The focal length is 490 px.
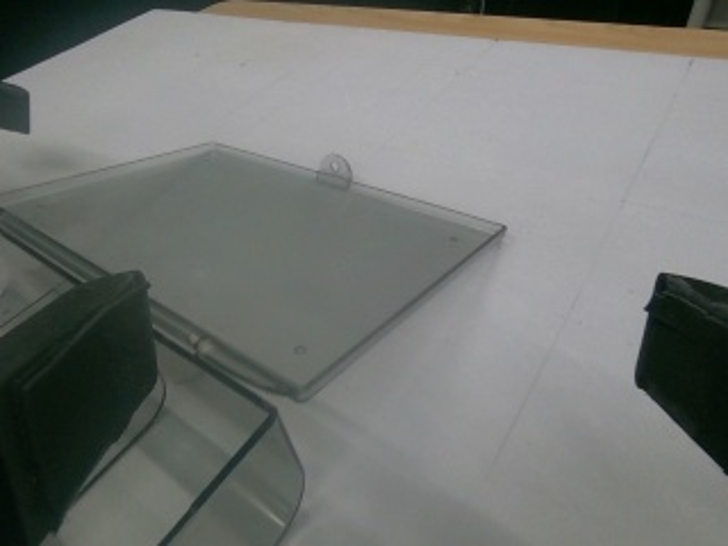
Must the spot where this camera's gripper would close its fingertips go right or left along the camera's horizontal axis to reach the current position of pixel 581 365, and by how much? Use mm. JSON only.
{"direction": "right", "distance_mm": 64}

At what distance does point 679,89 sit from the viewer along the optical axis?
0.27 meters

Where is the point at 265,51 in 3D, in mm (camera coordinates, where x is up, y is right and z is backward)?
(179, -80, -391)

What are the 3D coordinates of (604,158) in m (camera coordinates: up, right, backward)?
(0.055, 0.114, -0.235)

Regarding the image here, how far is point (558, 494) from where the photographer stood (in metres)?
0.13

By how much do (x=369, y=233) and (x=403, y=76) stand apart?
16.1cm

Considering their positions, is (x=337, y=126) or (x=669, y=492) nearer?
(x=669, y=492)

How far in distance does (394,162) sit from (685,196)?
13.0 cm

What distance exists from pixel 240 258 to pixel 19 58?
1.426ft

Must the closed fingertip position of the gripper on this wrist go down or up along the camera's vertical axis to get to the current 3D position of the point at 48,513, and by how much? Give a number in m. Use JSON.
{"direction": "down", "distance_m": 0.025}

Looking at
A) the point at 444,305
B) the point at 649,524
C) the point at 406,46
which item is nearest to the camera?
the point at 649,524

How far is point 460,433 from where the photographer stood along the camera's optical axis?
0.15 m

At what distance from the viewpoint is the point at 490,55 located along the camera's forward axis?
33.4 centimetres

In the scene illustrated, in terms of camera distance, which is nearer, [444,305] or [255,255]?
[444,305]

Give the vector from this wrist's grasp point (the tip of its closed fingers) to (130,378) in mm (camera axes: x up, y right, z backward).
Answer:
(-13, -42, 35)

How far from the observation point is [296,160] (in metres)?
0.27

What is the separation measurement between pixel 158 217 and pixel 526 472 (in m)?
0.20

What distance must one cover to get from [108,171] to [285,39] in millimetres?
202

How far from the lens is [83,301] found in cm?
7.1

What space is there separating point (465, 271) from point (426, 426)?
0.07 m

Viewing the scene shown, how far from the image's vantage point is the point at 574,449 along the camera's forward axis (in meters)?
0.14

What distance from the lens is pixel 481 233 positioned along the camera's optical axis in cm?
20.8

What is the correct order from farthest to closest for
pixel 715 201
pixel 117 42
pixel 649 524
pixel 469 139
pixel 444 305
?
1. pixel 117 42
2. pixel 469 139
3. pixel 715 201
4. pixel 444 305
5. pixel 649 524

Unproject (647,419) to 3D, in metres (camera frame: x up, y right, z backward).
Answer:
(-0.042, 0.082, -0.143)

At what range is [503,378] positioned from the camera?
158 millimetres

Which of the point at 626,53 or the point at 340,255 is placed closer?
the point at 340,255

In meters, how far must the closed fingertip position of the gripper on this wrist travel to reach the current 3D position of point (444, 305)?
0.08
